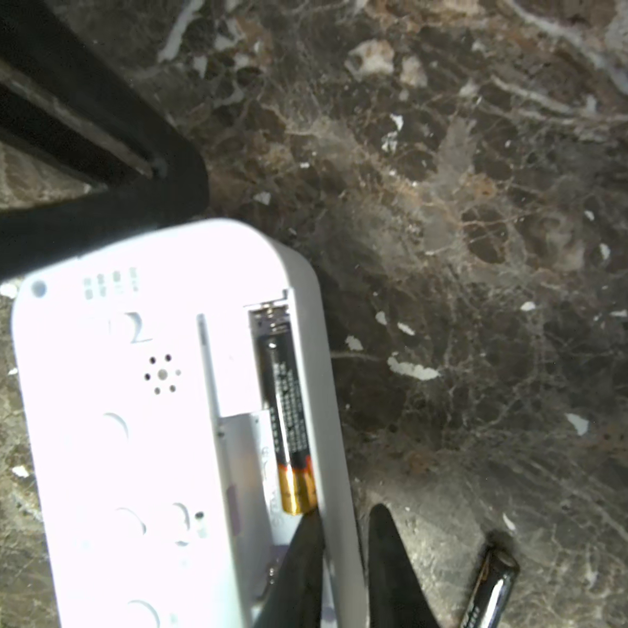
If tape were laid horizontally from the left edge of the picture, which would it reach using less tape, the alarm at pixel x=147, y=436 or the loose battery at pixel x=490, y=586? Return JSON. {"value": "the alarm"}
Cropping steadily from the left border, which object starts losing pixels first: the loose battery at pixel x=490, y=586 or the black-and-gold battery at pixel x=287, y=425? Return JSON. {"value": "the black-and-gold battery"}
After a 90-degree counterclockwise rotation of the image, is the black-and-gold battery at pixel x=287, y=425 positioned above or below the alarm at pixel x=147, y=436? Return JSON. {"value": "above"}
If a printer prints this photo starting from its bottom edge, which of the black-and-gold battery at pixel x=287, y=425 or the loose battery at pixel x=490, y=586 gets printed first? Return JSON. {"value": "the loose battery"}
